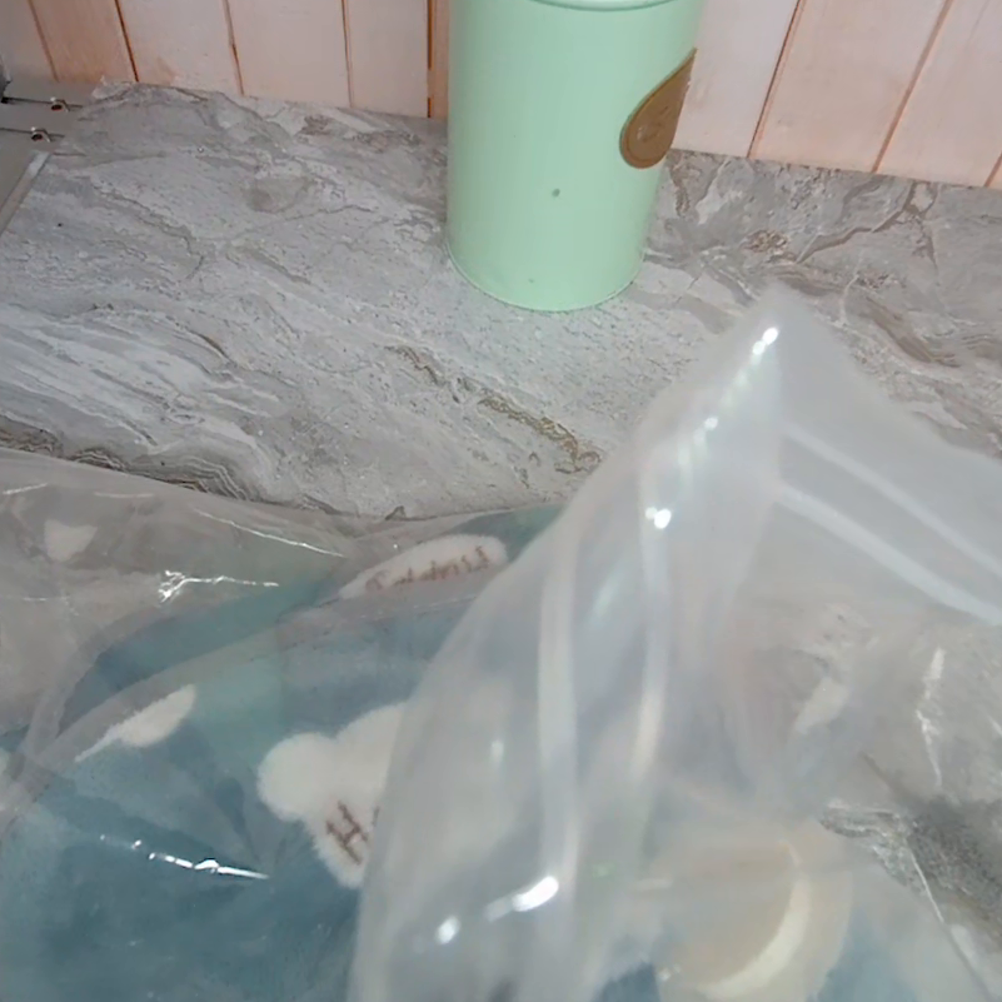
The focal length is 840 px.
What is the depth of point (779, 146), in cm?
49.1
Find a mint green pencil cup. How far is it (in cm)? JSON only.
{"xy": [573, 8], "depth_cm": 29.8}
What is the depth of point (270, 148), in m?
0.463
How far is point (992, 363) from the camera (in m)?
0.397
